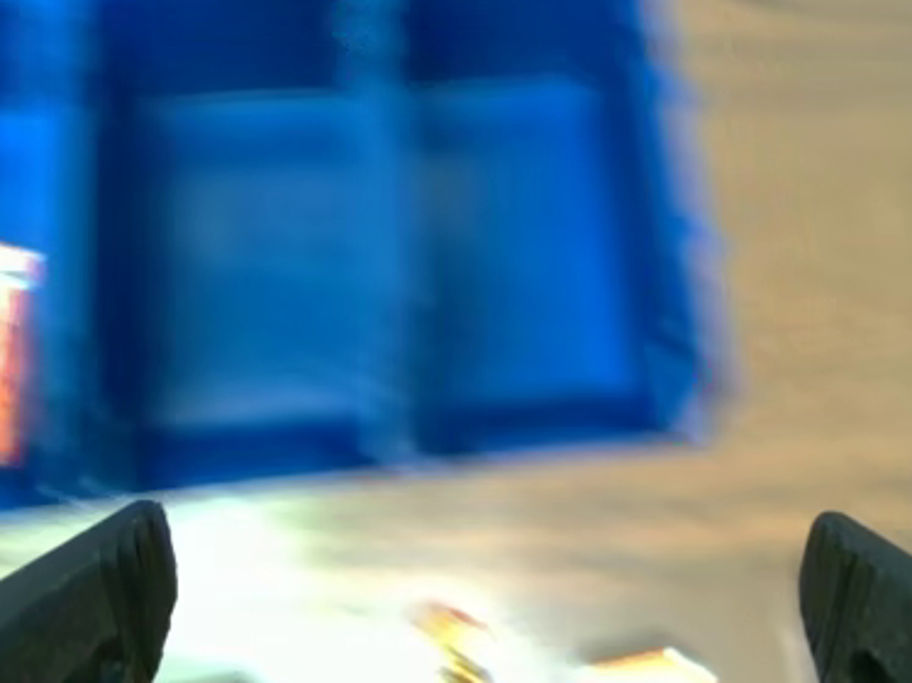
How much reach is still needed along the approach axis to get level with the blue tray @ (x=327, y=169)?
Answer:
9.4 in
Work out how far left or right the blue tray is from the claw.
Answer:
3.0 in to the left
